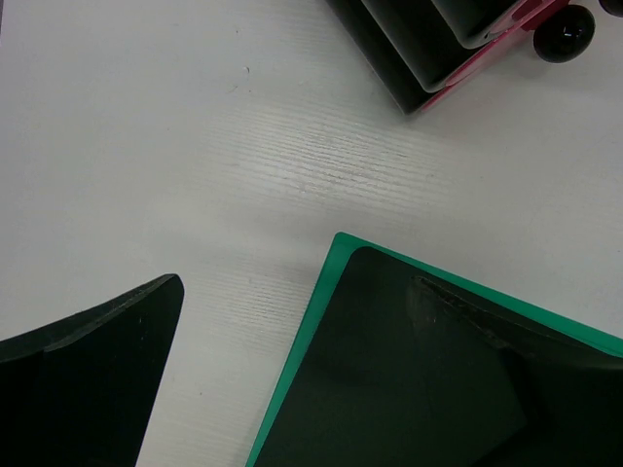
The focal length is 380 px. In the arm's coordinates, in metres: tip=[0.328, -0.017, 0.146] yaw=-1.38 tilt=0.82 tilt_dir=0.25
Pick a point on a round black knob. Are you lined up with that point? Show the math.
Round black knob: at (563, 36)
Where the gripper would land if it went straight down: (309, 250)
Gap right in the image ≈ 0.146 m
Gap up in the image ≈ 0.131 m
Image right, in the arm's axes = (cos(yaw), sin(yaw)) = (cos(-1.38), sin(-1.38)) = (0.190, -0.982)
Image up, in the arm's axes = (-sin(yaw), cos(yaw)) = (0.982, 0.190)
Move = gap right · image right + gap up · image up = 0.146 · (0.190, -0.982) + 0.131 · (0.982, 0.190) = (0.156, -0.118) m
New position = tip + move = (0.328, -0.017) + (0.156, -0.118) = (0.484, -0.135) m
Distance to move = √(0.156² + (-0.118)²) = 0.196 m
Lined up (within 0.02 m)? 0.196 ≥ 0.02, so no
